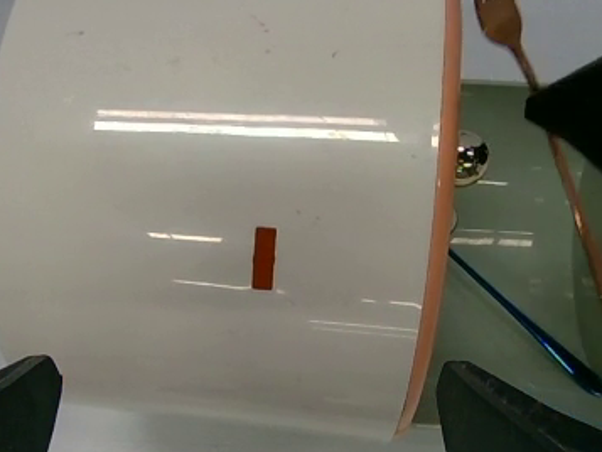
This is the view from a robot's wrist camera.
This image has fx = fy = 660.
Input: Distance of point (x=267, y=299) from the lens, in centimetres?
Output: Roughly 22.5 centimetres
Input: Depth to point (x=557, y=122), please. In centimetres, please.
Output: Roughly 30.3 centimetres
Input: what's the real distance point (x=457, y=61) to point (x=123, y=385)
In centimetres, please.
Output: Roughly 17.4 centimetres
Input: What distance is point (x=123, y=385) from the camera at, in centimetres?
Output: Roughly 25.6 centimetres
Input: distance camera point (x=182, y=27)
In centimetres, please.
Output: Roughly 24.8 centimetres
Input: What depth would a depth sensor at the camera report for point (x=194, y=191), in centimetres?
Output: Roughly 22.6 centimetres
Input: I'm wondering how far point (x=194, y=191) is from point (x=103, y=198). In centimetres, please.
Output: Roughly 3.2 centimetres
